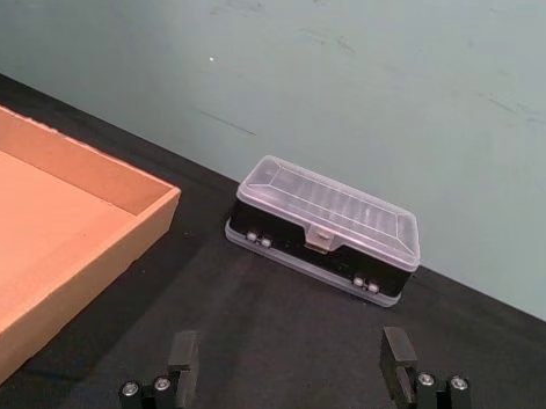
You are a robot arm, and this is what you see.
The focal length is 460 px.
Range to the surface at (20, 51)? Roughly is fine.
83 cm
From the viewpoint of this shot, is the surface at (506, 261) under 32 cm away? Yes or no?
no
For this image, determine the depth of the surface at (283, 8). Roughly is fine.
66 cm
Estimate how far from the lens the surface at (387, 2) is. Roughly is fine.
61 cm
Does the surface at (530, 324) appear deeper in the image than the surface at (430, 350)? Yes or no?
yes
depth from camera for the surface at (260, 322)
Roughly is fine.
32 cm
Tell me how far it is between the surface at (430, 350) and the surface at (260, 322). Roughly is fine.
14 cm
